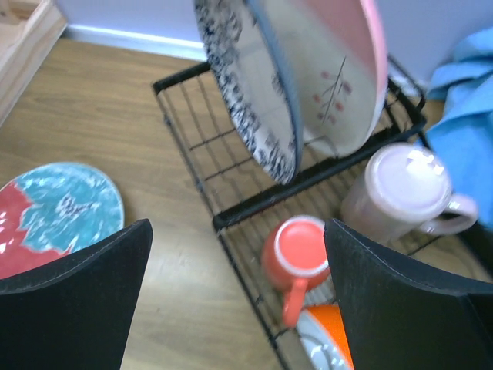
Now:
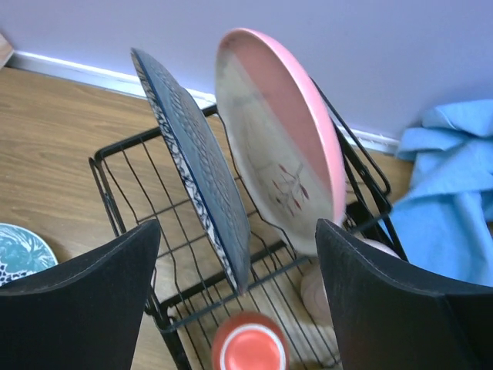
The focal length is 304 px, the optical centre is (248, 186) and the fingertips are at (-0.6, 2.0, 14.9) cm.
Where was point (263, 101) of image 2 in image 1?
[306, 11]
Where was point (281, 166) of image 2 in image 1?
[324, 74]
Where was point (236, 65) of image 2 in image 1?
out of view
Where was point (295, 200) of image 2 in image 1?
[337, 103]
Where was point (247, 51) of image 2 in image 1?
out of view
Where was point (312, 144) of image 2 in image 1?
[357, 27]
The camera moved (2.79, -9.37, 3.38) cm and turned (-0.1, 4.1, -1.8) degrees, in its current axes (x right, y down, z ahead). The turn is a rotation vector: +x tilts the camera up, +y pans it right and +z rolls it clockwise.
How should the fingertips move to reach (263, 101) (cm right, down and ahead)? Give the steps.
In image 1: (306, 11)
Lens distortion: small
With the camera's turn undone = (306, 11) rotated by (0.1, -4.1, 1.8) degrees = (289, 14)
Parallax in y = 14 - 101 = -87 px
Pixels from centre = 14 - 186 = -172 px
Depth = (focal length × move down - pixels from centre × move ahead) / parallax = (304 × (-9.37) - (-172) × 3.38) / (-87) = (-2848.48 - (-581.36)) / (-87) = -2267.12 / (-87) = 26.1 cm
Right of the camera = (x - centre x) × depth / focal length = (263 - 248) × 26.1 / 304 = 1.3 cm
Down from the camera = (y - centre y) × depth / focal length = (101 - 186) × 26.1 / 304 = -7.3 cm
From the fingertips = (right, down, depth) - fingertips = (1.3, -7.3, 26.1) - (-0.6, 2.0, 14.9) = (1.9, -9.3, 11.2) cm
Between the fingers? no
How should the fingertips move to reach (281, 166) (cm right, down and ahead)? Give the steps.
In image 1: (324, 74)
Lens distortion: small
With the camera's turn undone = (324, 74) rotated by (0.1, -4.1, 1.8) degrees = (305, 77)
Parallax in y = 77 - 166 = -89 px
Pixels from centre = 77 - 186 = -109 px
Depth = (focal length × move down - pixels from centre × move ahead) / parallax = (304 × (-9.37) - (-109) × 3.38) / (-89) = (-2848.48 - (-368.42)) / (-89) = -2480.06 / (-89) = 27.9 cm
Right of the camera = (x - centre x) × depth / focal length = (281 - 248) × 27.9 / 304 = 3.0 cm
Down from the camera = (y - centre y) × depth / focal length = (166 - 186) × 27.9 / 304 = -1.8 cm
From the fingertips = (right, down, depth) - fingertips = (3.0, -1.8, 27.9) - (-0.6, 2.0, 14.9) = (3.6, -3.8, 13.0) cm
Between the fingers? no
